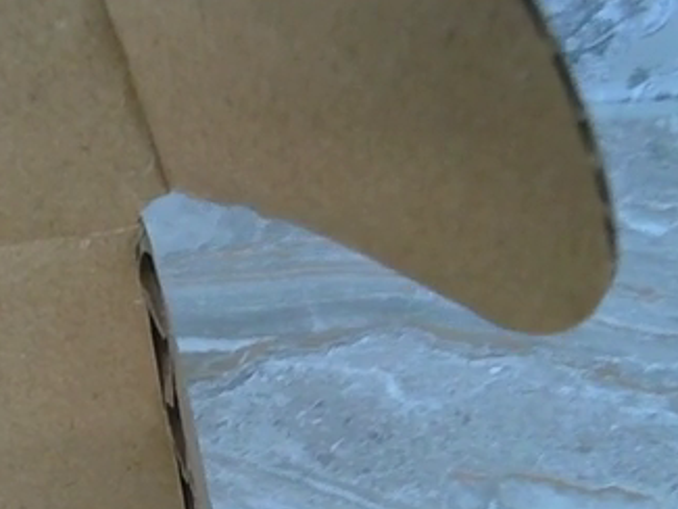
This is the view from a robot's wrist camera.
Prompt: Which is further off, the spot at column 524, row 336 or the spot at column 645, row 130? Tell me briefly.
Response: The spot at column 645, row 130 is further.

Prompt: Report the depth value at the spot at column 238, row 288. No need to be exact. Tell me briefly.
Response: It's roughly 0.33 m from the lens.

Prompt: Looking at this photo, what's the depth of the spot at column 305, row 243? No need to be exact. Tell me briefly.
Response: The camera is 0.35 m from the spot at column 305, row 243.

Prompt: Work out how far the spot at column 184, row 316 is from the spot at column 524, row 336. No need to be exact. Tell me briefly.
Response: Roughly 0.13 m.

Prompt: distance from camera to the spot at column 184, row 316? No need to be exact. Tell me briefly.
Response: Approximately 0.32 m.

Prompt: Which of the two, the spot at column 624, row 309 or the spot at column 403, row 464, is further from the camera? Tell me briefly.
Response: That's the spot at column 624, row 309.

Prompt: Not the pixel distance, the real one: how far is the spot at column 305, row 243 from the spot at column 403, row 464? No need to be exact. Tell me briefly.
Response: Best guess: 0.11 m.

